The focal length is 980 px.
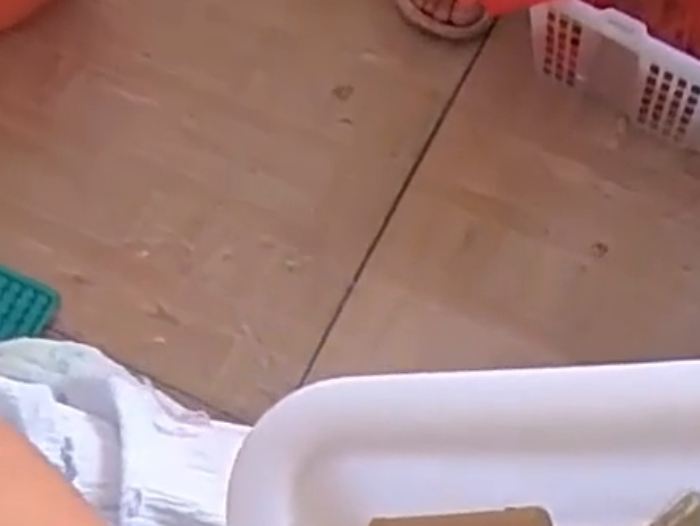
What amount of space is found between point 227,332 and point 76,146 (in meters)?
0.26

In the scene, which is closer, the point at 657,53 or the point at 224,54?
the point at 657,53

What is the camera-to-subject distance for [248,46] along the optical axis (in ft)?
3.43

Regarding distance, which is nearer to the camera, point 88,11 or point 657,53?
point 657,53

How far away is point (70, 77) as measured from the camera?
1.06m

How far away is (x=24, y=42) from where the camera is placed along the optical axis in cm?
109.2

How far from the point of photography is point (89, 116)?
102.4 cm

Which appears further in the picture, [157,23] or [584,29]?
[157,23]

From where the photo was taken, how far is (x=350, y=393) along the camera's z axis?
0.23 m

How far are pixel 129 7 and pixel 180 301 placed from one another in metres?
0.37

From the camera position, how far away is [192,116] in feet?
3.30

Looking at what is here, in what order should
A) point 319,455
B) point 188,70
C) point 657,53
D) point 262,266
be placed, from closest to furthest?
1. point 319,455
2. point 657,53
3. point 262,266
4. point 188,70

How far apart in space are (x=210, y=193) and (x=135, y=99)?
14.4 centimetres

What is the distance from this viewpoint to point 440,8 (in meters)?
1.01

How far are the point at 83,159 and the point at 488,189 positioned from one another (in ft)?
1.44

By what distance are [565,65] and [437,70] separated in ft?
0.43

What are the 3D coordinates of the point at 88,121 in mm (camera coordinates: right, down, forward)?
(-273, -147, 1022)

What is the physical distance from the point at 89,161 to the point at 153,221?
103mm

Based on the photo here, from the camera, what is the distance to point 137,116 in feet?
3.34

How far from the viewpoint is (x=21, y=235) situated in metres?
0.98

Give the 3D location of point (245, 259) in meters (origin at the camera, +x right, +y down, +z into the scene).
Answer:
(-0.101, -0.003, 0.946)

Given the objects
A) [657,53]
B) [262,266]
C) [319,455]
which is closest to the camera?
[319,455]

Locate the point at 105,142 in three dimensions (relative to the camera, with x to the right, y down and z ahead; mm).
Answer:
(-251, -124, 1007)
